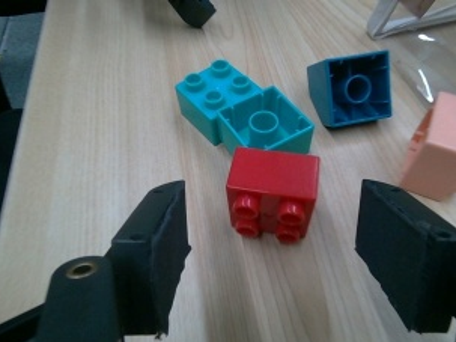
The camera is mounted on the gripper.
(1) With the gripper opened to 2 inches, will the red brick at pixel (273, 193) fit between the fingers?
1. No
2. Yes
Solution: 2
(2) what's the real distance the pink brick at pixel (449, 148) to the blue brick at pixel (352, 89)
1. 0.5 inches
2. 2.3 inches
3. 1.1 inches
Solution: 2
